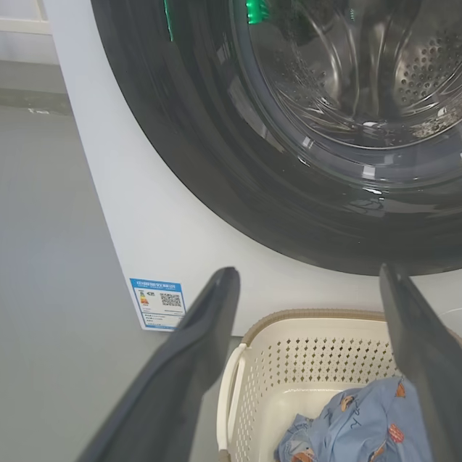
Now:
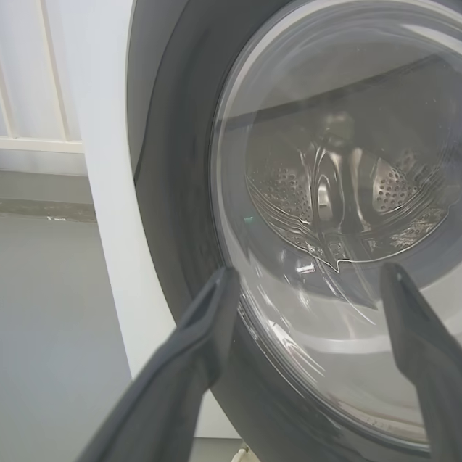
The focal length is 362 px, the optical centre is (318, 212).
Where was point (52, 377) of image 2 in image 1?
[41, 271]
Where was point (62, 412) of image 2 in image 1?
[53, 305]
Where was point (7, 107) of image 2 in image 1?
out of view
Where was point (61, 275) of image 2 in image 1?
[46, 170]
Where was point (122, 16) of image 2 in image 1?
out of view
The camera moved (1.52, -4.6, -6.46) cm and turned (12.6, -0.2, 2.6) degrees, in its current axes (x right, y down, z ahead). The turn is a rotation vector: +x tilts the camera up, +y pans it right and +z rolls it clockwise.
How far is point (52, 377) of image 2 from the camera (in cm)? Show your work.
In image 1: (41, 271)
Lens distortion: too large to triangulate
Depth ≈ 62.1 cm
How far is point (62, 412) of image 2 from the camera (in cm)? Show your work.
In image 1: (53, 305)
Lens distortion: too large to triangulate
Depth ≈ 56.8 cm
